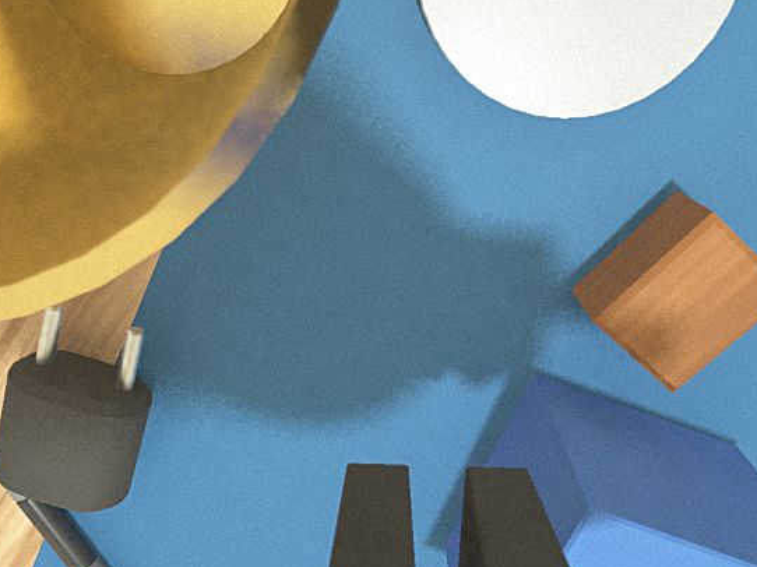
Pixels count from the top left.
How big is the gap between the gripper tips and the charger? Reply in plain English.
The gap from the gripper tips to the charger is around 9.2 centimetres.

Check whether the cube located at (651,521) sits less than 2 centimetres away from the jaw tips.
nope

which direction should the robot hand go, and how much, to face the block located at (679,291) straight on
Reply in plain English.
The gripper is lined up with the block located at (679,291) once it moves 5.1 centimetres to the right and 2.4 centimetres up.

